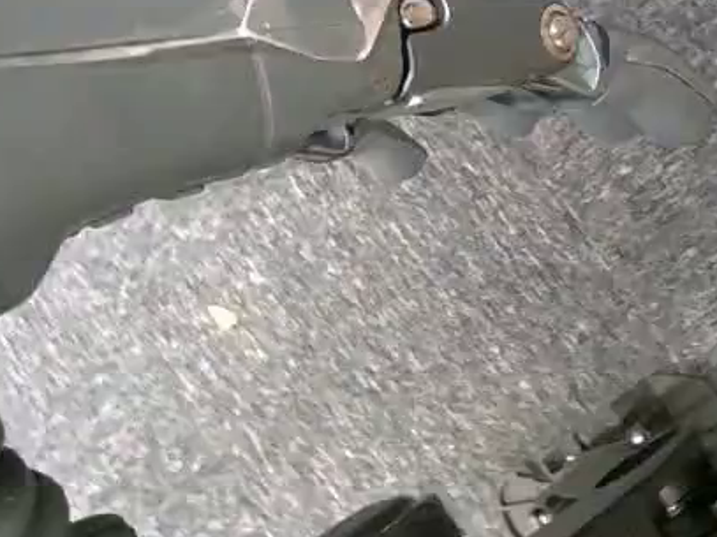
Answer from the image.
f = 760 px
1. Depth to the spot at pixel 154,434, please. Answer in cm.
80.0 centimeters, roughly.
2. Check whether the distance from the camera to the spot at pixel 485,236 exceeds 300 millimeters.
yes
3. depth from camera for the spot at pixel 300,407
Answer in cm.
That's 73.8 centimeters.
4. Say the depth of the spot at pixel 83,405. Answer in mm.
The spot at pixel 83,405 sits about 829 millimeters away.
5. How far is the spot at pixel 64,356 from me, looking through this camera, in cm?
Estimated at 83.7 centimeters.
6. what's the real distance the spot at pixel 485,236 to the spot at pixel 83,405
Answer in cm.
45.4 centimeters
